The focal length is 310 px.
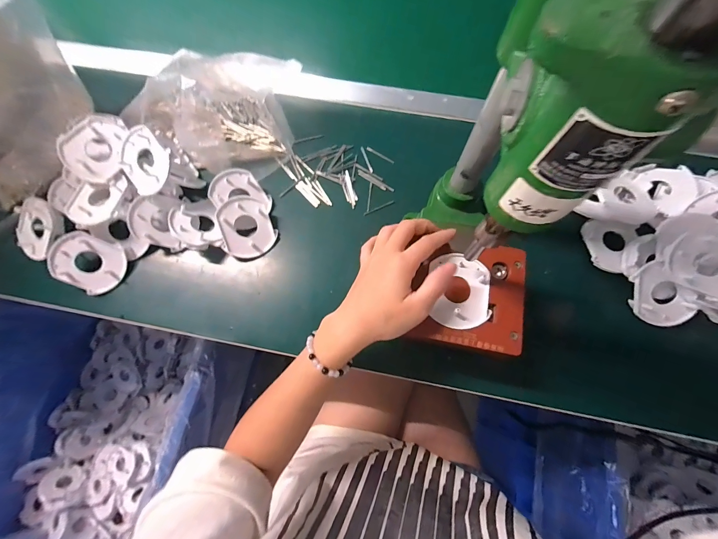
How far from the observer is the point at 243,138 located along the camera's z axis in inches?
16.69

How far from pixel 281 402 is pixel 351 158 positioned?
30.3 centimetres

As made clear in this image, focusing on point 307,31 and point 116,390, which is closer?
point 116,390

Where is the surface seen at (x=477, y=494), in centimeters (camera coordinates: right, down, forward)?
(13.9, 26.3, 36.6)

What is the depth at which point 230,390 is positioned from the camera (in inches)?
22.18

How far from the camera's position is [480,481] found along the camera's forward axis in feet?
1.257

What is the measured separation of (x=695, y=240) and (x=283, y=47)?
1999 millimetres

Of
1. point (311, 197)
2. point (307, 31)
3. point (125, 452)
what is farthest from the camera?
point (307, 31)

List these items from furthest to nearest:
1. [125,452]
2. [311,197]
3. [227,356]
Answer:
[125,452] → [227,356] → [311,197]

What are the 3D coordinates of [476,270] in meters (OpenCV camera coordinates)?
(0.111, 0.001, 0.296)

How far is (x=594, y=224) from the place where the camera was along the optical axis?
14.12 inches

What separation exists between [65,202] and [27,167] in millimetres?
90

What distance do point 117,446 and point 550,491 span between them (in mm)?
862

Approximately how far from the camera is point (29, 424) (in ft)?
2.002

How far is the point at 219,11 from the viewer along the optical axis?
1.520 meters

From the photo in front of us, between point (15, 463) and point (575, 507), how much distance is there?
101.2 centimetres

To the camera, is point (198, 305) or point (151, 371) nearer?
point (198, 305)

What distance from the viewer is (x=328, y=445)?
44.1 centimetres

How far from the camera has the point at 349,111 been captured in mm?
412

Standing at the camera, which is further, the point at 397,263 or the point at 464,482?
the point at 464,482

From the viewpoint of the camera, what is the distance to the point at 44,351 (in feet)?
1.913

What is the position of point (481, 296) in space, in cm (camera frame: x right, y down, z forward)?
(11.3, 2.5, 28.9)

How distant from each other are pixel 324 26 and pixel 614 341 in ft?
6.220
